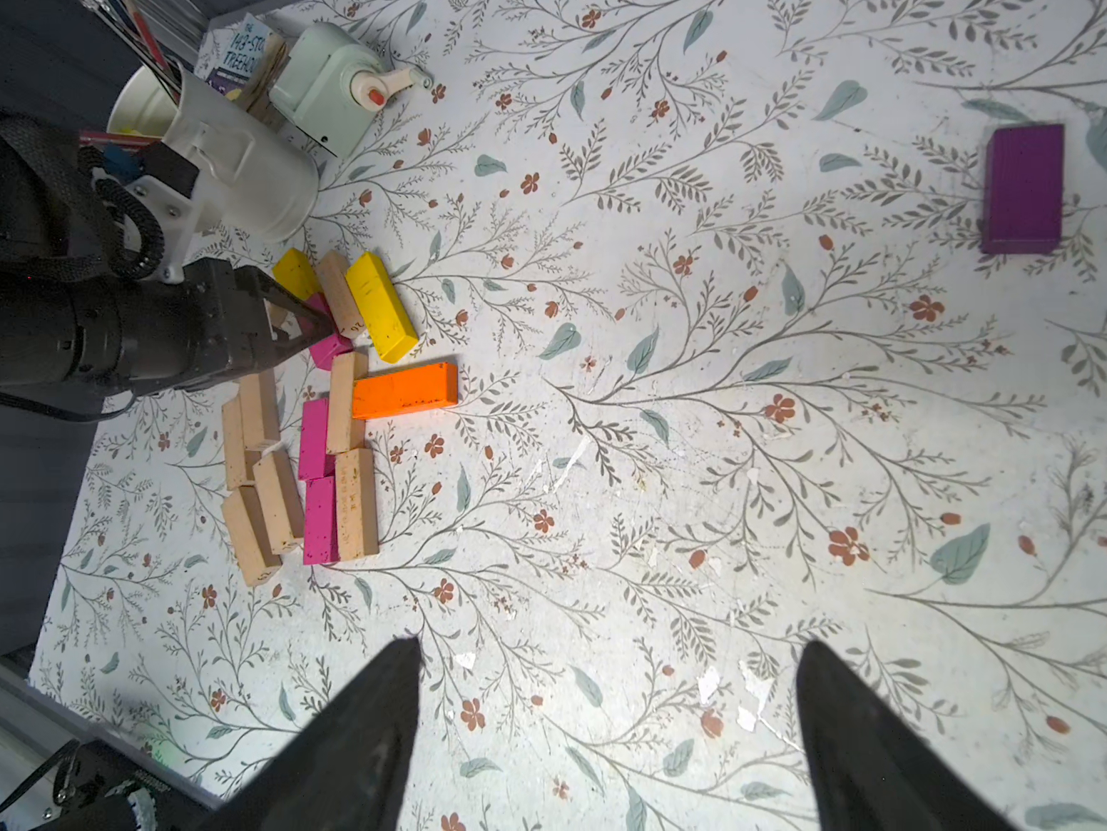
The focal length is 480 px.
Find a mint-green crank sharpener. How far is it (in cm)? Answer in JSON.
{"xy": [334, 86], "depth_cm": 40.2}
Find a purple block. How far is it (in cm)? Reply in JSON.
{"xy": [1024, 175], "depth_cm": 24.3}
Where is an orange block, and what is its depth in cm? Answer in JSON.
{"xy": [415, 389], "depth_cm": 35.9}
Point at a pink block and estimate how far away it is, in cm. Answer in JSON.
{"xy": [320, 502], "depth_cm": 37.1}
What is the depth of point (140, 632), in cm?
43.9
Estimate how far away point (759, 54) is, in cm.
32.3
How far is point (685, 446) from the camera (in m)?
0.294
